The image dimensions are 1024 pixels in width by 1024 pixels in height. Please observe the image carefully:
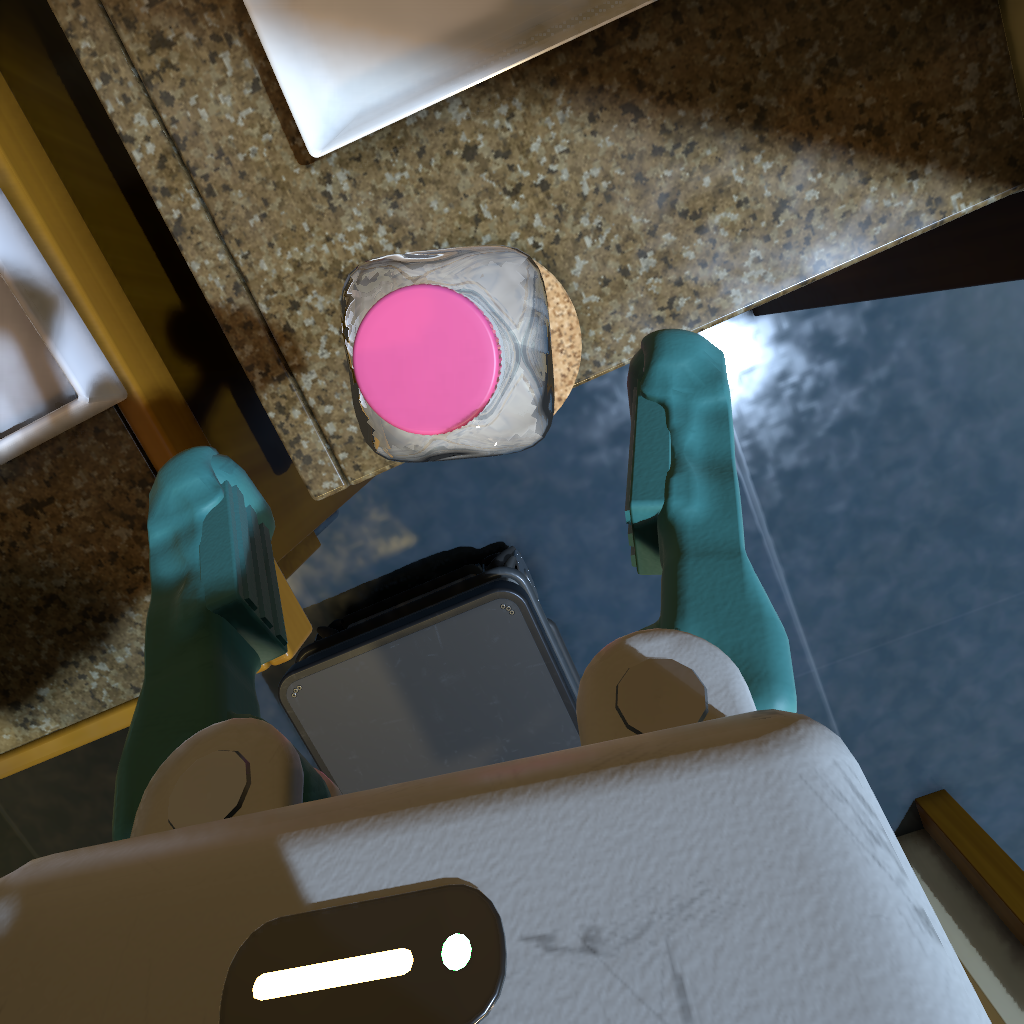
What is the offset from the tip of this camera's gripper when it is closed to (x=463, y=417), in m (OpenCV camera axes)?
(0.004, -0.005, 0.012)

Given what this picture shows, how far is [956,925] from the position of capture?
1077 millimetres

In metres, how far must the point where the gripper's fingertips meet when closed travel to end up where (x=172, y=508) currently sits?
0.048

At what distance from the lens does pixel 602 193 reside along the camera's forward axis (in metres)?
0.316

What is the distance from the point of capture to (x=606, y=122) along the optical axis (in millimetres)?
308

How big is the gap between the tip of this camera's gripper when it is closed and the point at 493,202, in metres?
0.242

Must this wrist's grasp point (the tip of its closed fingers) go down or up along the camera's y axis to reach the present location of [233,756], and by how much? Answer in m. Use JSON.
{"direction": "down", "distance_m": 0.043}

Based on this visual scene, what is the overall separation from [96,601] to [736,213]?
0.392 metres

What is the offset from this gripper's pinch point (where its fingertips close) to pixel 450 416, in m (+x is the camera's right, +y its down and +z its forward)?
(0.001, -0.005, 0.012)

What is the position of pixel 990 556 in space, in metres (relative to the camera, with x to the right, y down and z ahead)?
(0.849, 0.079, 1.116)

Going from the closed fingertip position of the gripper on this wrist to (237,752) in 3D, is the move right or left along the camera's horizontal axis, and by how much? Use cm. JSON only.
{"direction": "left", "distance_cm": 1.7}

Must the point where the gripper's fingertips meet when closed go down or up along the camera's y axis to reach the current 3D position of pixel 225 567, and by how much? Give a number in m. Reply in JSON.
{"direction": "down", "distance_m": 0.023}

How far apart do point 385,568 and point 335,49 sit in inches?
35.85

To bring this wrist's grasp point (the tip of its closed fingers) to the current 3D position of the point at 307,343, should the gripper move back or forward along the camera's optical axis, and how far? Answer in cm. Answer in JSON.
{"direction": "forward", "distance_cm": 21.5}

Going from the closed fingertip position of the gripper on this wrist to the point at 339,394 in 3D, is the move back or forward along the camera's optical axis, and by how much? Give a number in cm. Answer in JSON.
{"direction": "forward", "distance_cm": 22.2}

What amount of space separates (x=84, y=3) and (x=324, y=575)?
0.927 metres

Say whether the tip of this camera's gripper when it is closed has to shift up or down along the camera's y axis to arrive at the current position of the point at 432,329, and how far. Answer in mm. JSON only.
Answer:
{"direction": "up", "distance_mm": 22}

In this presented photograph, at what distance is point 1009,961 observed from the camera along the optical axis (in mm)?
999

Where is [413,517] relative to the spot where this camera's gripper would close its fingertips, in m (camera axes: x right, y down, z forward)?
(-0.160, 0.025, 0.992)

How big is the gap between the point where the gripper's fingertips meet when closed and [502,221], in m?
0.239
